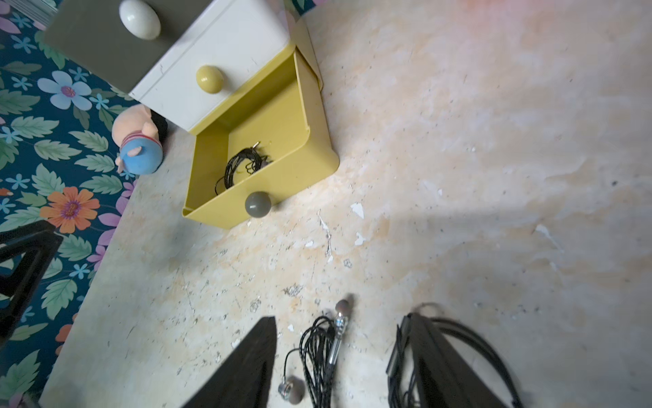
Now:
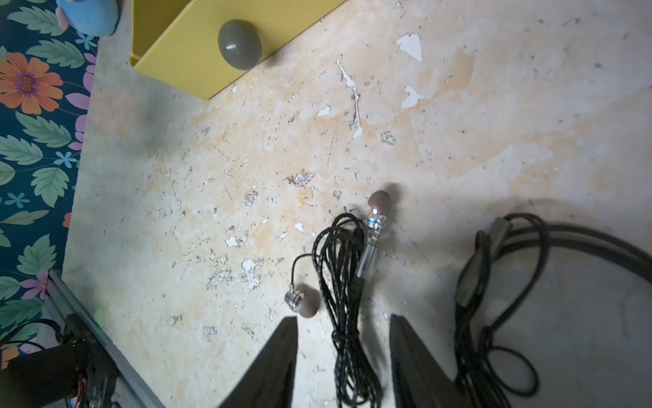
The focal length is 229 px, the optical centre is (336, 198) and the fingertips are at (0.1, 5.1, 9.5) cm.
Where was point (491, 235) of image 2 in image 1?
[402, 329]
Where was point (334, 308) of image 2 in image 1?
[314, 390]
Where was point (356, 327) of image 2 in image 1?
[329, 406]
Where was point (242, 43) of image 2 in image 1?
[260, 204]
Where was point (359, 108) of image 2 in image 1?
[330, 243]
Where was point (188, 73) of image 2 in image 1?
[219, 217]
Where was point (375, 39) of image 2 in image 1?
[338, 203]
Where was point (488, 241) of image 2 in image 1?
[400, 333]
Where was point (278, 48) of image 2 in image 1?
[281, 200]
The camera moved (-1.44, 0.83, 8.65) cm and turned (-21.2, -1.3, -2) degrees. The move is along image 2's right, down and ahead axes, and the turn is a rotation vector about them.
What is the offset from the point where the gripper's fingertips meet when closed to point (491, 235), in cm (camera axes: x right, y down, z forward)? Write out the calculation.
Same point in image 1: (402, 329)
Lens distortion: small
With the camera's turn undone = (402, 329) rotated by (21.2, 1.3, 2) degrees = (396, 235)
Shift in x = 396 - 491 = -95 px
Pixels from centre = 396 - 336 = 60 px
Depth = (focal length · move right - pixels from centre · move ahead) / shift = (229 · (-1.44) - 60 · 8.65) / (-95) = (-329.76 - 519) / (-95) = -848.76 / (-95) = 8.9 cm
Right of the camera = (x - centre x) · depth / focal length = (491 - 336) · 8.9 / 229 = 6.0 cm
Down from the camera = (y - centre y) · depth / focal length = (235 - 198) · 8.9 / 229 = 1.4 cm
Offset = (right, down, depth) - fingertips = (6.0, 1.4, 8.9) - (0.1, 5.1, 9.5) = (5.9, -3.7, -0.6) cm
Between the fingers? no
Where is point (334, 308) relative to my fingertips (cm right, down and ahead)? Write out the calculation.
Same point in image 1: (314, 390)
Lens distortion: small, but non-square pixels can throw off triangulation
Estimated depth ≈ 12.6 cm
Right of the camera ≈ -0.1 cm
Down from the camera ≈ 5.6 cm
Offset = (right, down, depth) - fingertips = (-0.1, 5.6, 12.6) - (0.1, 5.1, 9.5) = (-0.2, 0.5, 3.1) cm
Between the fingers? no
